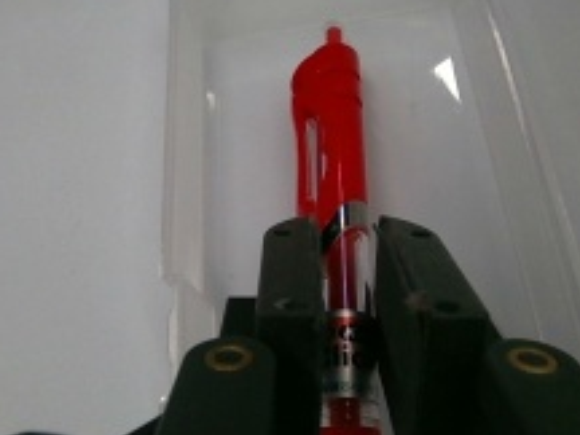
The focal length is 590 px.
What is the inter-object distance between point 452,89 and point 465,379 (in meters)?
0.090

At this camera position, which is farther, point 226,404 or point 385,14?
point 385,14

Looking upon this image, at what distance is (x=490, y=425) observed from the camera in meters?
0.066

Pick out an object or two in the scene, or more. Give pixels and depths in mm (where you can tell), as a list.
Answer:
- clear case (181, 143)
- red pen (328, 130): 103 mm

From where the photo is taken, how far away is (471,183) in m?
0.130

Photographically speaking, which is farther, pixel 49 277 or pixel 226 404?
pixel 49 277

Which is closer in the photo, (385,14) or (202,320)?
(202,320)

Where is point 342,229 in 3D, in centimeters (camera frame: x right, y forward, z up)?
(0.8, 9.4, -0.2)

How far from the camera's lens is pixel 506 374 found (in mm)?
63

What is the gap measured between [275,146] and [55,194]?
5.6cm

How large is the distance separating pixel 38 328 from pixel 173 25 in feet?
0.293

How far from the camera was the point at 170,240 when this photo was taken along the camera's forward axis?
0.134 metres

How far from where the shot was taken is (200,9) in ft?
0.543

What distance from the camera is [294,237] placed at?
9.0 centimetres

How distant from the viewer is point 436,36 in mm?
149

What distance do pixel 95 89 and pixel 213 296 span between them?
0.070m

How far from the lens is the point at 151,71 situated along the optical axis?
15.8 centimetres

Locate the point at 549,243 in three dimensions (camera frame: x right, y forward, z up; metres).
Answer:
(0.054, 0.121, -0.005)
